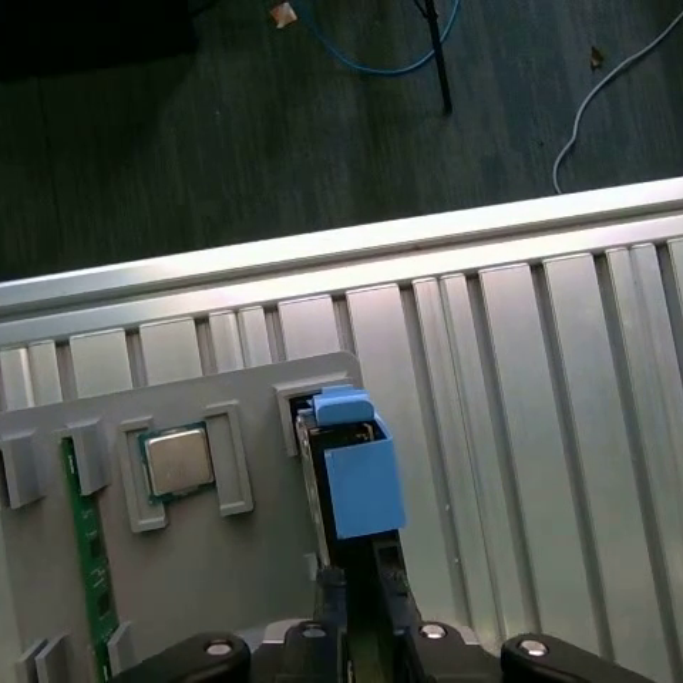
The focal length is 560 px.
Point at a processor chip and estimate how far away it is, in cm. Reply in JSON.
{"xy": [177, 454], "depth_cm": 29.7}
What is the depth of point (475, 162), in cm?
117.7
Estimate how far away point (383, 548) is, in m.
0.166
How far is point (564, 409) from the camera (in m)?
0.330
